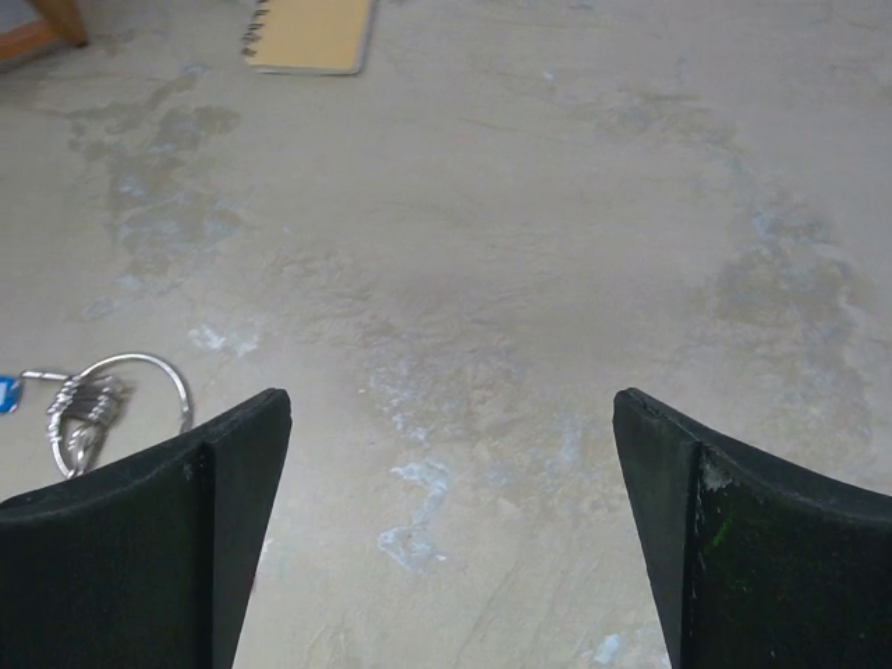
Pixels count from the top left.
Tell me the sideways offset of the blue tag at (x=10, y=386) relative to the end effector. (in millimetres) Reply in plain English.
=> Around 271 mm left.
How far away along the pointing direction is the blue tag at (x=10, y=386) from the gripper fingertips, in millimetres? Reply in plain English.
=> 105 mm from the fingertips.
